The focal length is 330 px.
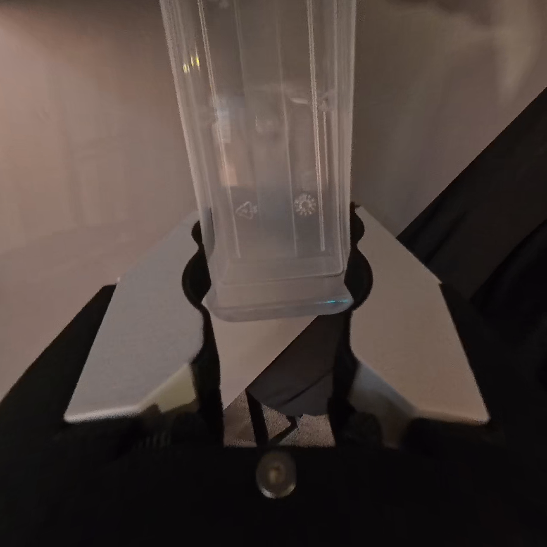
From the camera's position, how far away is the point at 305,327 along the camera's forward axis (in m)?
0.266

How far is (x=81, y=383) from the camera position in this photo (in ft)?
0.226

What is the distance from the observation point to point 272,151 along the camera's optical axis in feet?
0.408

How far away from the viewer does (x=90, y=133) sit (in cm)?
15.0

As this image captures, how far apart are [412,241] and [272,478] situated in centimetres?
22.6

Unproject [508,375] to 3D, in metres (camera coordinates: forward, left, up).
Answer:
(0.069, -0.048, -0.020)

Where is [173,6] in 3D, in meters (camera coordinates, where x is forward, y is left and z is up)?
(0.119, 0.038, 0.103)

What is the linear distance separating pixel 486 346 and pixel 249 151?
98 mm

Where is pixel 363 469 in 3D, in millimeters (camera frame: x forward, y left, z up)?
(53, -14, -29)

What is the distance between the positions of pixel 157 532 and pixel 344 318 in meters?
0.233

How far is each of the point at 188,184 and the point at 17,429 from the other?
13.6 cm

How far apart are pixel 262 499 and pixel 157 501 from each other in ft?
0.048

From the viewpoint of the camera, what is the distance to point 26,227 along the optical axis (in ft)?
0.548

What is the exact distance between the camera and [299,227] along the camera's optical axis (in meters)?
0.137

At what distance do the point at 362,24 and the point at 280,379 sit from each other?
26.3 centimetres

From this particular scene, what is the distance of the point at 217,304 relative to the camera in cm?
12.9

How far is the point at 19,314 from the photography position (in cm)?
19.3

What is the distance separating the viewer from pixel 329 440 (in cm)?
160.8

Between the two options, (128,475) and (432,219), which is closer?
(128,475)
